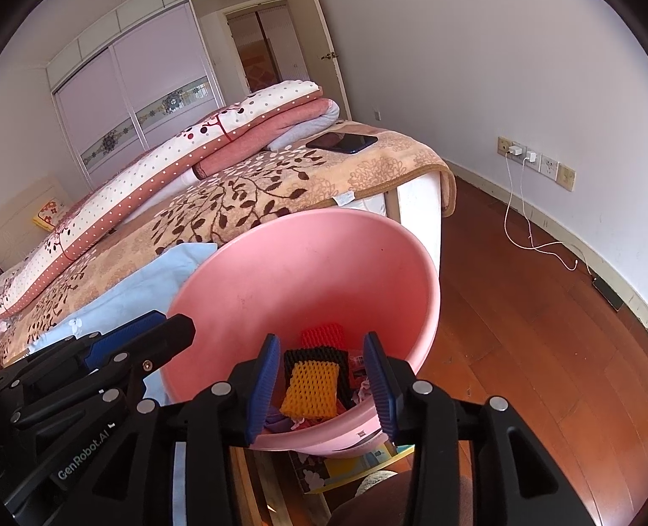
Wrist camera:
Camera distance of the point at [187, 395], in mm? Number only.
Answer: 143
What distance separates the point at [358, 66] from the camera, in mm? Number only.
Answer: 1718
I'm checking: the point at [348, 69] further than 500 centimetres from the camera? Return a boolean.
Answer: False
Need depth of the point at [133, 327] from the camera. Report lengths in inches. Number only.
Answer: 4.6
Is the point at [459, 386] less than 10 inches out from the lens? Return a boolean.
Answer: False
